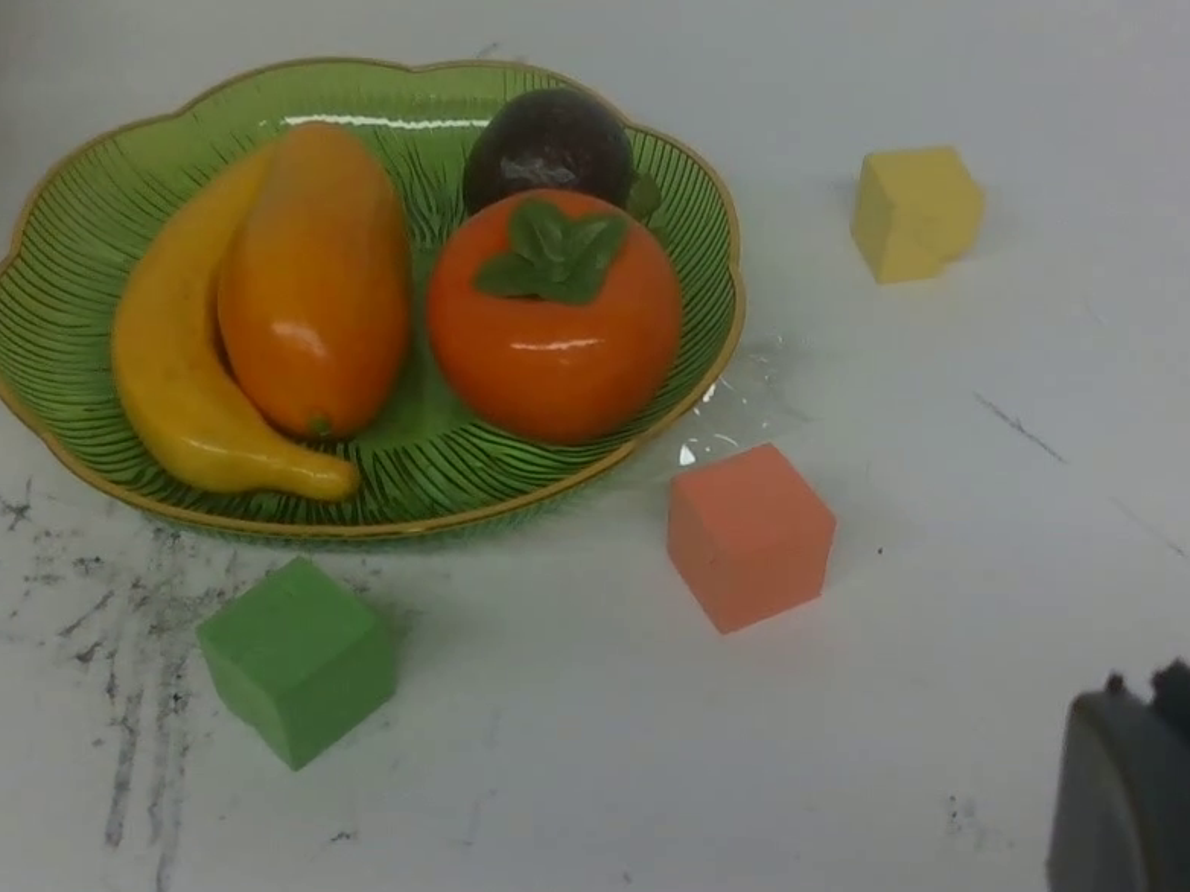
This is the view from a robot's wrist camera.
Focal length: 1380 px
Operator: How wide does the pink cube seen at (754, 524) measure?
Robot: Just about 50 mm.
